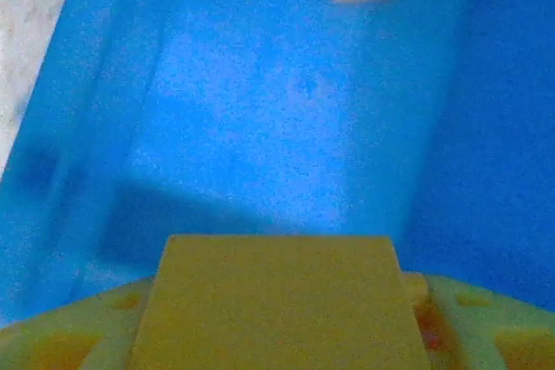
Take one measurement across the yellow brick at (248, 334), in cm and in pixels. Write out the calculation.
Real size ≈ 3.7 cm
Edge pixels: (138, 334), (418, 334)
Size in the image = 418 - 138 = 280 px
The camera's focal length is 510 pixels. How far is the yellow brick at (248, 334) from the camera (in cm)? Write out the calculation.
Distance = focal length × real size / size in the image = 510 × 3.7 / 280 = 6.7 cm
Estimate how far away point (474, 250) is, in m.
0.179
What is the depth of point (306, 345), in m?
0.065
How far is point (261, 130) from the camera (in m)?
0.217
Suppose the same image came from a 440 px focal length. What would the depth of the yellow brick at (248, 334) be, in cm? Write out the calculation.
Distance = focal length × real size / size in the image = 440 × 3.7 / 280 = 5.8 cm
